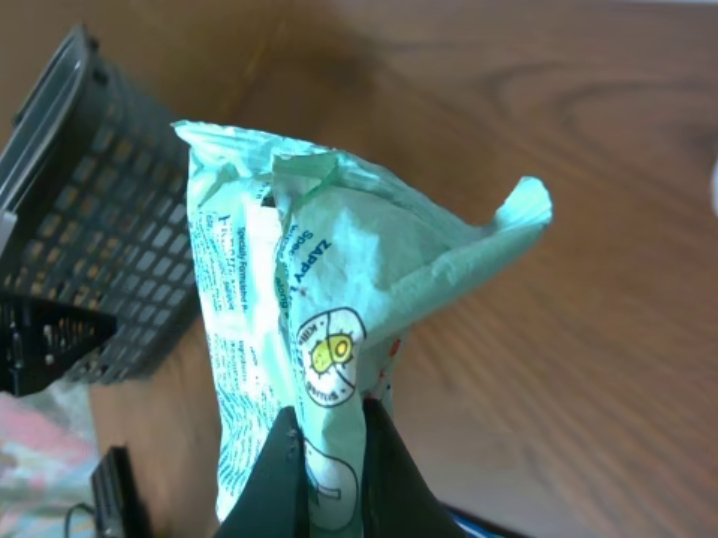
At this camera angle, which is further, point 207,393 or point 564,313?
point 207,393

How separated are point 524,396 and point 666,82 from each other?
0.257 meters

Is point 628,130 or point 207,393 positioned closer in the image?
point 628,130

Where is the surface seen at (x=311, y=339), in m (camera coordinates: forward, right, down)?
(0.078, -0.008, 0.011)

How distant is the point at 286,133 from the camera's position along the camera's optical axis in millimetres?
698

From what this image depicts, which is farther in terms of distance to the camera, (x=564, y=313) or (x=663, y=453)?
(x=564, y=313)

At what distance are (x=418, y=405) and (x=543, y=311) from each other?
12.4 cm

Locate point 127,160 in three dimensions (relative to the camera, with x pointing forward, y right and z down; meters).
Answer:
(0.481, -0.239, -0.112)

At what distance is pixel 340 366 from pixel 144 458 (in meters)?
0.658

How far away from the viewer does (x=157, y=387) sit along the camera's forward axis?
2.183 ft

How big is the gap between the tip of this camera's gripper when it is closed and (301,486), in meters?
0.029

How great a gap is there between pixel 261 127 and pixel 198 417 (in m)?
0.446

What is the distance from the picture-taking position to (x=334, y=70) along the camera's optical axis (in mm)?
684

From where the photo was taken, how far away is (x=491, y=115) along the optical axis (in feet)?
1.551

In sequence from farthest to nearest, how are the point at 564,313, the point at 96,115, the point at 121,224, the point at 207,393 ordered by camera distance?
the point at 207,393
the point at 121,224
the point at 96,115
the point at 564,313

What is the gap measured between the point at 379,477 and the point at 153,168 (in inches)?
19.99

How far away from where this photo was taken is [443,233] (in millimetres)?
98

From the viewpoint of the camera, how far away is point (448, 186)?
472mm

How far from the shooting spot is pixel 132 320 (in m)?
0.597

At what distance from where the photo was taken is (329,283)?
0.082 metres

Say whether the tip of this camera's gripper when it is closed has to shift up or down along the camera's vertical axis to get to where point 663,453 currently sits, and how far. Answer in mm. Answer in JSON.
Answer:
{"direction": "down", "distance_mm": 73}

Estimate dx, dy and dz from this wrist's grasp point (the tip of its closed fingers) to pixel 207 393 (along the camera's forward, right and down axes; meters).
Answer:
(0.491, -0.179, 0.120)

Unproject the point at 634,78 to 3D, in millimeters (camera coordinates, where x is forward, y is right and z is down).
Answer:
(397, 215, -150)

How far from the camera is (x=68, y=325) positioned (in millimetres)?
336

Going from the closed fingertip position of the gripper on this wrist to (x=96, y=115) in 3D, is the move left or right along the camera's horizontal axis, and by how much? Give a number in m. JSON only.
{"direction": "left", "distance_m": 0.245}

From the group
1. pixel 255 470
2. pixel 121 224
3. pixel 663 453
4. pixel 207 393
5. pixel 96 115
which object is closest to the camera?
pixel 255 470

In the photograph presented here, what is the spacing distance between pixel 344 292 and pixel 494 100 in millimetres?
449
